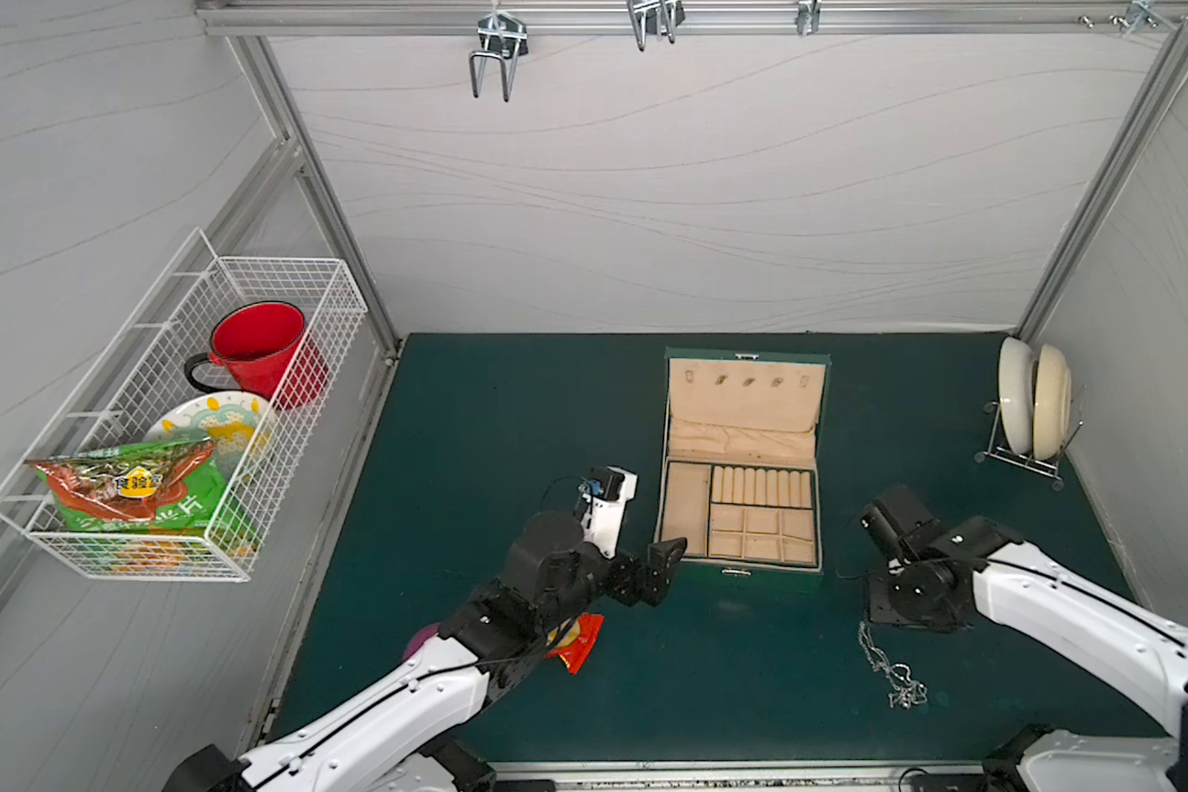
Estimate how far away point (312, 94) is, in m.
0.910
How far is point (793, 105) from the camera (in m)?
0.925
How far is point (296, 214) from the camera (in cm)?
99.6
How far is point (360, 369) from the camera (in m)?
1.212
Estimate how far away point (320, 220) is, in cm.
103.0
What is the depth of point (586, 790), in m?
0.781
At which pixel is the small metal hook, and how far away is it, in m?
(809, 7), 0.805 m
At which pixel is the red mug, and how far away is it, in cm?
(260, 347), 67.1 cm
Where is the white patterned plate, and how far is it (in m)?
(238, 423), 0.685 m
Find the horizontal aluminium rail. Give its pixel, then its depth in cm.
(670, 15), 75.4 cm
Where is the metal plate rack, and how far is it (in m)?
(997, 450), 1.040 m
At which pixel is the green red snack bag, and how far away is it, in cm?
(170, 485), 55.0 cm
